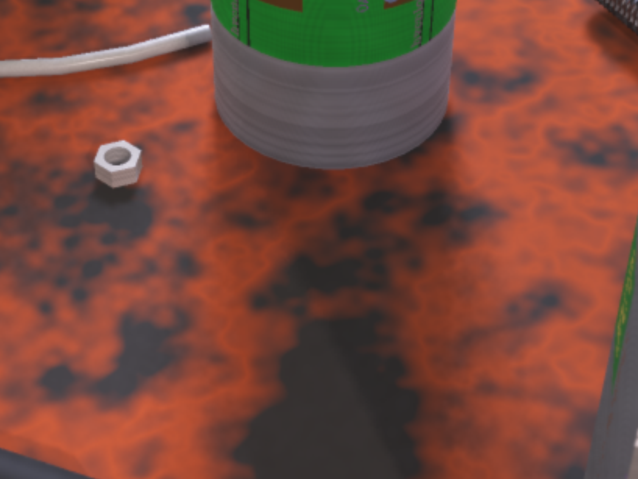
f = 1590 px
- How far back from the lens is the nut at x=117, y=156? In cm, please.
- 48.7 centimeters
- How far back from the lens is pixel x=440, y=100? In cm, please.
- 49.6 centimeters
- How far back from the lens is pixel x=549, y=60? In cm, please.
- 52.8 centimeters
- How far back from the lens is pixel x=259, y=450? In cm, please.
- 41.1 centimeters
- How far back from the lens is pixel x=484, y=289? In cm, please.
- 45.3 centimeters
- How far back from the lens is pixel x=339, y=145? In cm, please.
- 48.2 centimeters
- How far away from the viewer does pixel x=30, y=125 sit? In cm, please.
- 50.2 centimeters
